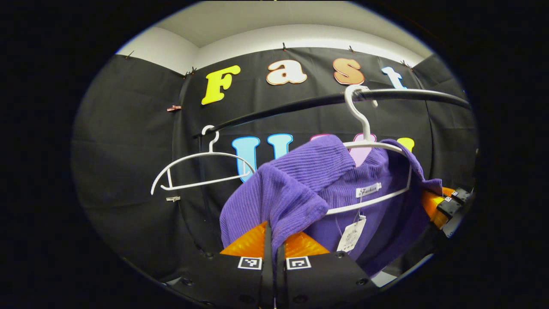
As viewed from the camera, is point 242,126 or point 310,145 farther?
point 242,126

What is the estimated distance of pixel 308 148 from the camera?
155mm

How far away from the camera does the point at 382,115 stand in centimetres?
51.6

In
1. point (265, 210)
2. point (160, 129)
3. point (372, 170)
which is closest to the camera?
point (265, 210)

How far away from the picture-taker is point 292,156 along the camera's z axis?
149 mm

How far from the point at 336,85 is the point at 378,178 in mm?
644

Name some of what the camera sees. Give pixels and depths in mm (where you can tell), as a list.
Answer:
- purple ribbed cardigan (309, 176): 143 mm
- black rail (300, 107): 186 mm
- paper tag (351, 234)
- white hanger (366, 128)

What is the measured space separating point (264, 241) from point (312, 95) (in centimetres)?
71.5

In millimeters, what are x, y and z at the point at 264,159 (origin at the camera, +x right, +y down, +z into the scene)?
(-54, 10, 679)

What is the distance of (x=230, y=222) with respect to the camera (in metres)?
0.140

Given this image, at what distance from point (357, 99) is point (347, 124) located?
501 mm

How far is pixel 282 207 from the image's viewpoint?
0.121 metres

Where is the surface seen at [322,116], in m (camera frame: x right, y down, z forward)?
(0.227, -0.225, 0.607)

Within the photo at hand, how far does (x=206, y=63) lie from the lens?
0.770m

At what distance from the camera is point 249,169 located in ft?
2.323

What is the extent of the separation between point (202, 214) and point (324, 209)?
973mm

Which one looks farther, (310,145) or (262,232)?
(310,145)

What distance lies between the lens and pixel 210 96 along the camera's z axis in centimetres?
73.7
